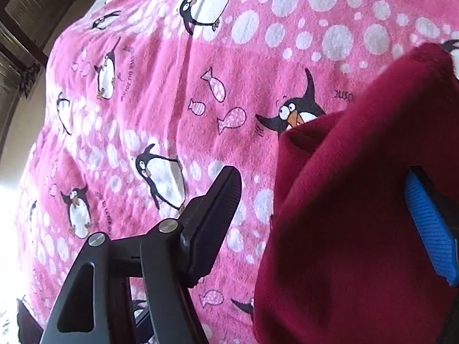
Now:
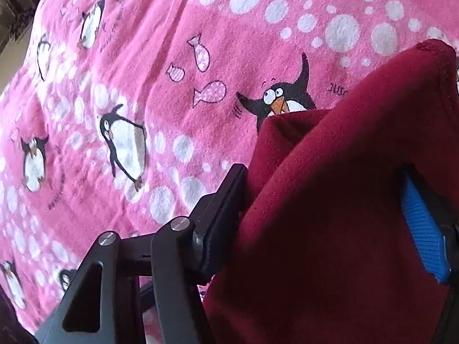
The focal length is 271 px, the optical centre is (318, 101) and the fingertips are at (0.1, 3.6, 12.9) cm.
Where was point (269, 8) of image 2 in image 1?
[267, 33]
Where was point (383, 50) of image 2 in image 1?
[377, 50]
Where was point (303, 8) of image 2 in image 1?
[298, 27]
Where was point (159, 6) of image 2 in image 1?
[167, 49]
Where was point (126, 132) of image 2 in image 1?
[162, 168]
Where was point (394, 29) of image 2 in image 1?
[384, 27]
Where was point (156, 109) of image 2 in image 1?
[187, 142]
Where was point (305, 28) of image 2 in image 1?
[303, 45]
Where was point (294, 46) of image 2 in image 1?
[297, 64]
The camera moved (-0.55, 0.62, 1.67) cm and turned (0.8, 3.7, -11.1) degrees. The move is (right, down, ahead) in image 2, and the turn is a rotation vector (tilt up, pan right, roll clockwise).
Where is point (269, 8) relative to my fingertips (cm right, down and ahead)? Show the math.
In image 1: (267, 33)
Lens distortion: too large to triangulate
Estimated depth ~ 14.7 cm
Right of the camera ~ -2.8 cm
Down from the camera ~ -5.3 cm
Offset = (right, down, depth) - fingertips = (-2.8, -5.3, 14.7) - (0.1, 3.6, 12.9) = (-2.9, -8.9, 1.8) cm
Would the fingertips close on that exact spot? no
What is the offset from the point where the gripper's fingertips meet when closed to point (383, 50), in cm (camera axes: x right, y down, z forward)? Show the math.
In image 1: (377, 50)
Lens distortion: small
With the camera's turn undone = (377, 50) rotated by (-0.8, -3.7, 11.1) degrees = (367, 65)
Disparity in x = 367 - 383 = -16 px
Pixels from centre = 367 - 318 = 49 px
Depth = (focal length * move right - pixels from centre * move ahead) / disparity = (271 * (-0.55) - 49 * 1.67) / (-16) = (-149.05 - 81.83) / (-16) = -230.88 / (-16) = 14.4 cm
Right of the camera ~ 3.6 cm
Down from the camera ~ -2.8 cm
Offset = (right, down, depth) - fingertips = (3.6, -2.8, 14.4) - (0.1, 3.6, 12.9) = (3.5, -6.4, 1.5) cm
Would the fingertips close on that exact spot? no
